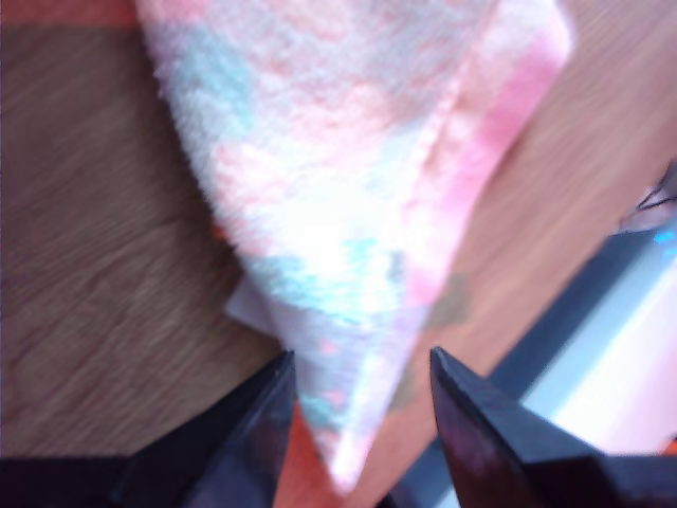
**Distance of the surface at x=227, y=261 from the lens in cm? Tell me briefly.**
It's 15.2 cm away.

**does the surface at x=343, y=57 exceed 7 cm in distance from the camera**
yep

**What's the camera's distance to the surface at x=280, y=286 in cm? Tell me briefly.**
The depth is 13.5 cm.

**Report the point-to-point distance between the surface at x=134, y=205 and the surface at x=343, y=57. (Unit: cm) Tell me briefly.**
It comes to 7.9 cm.

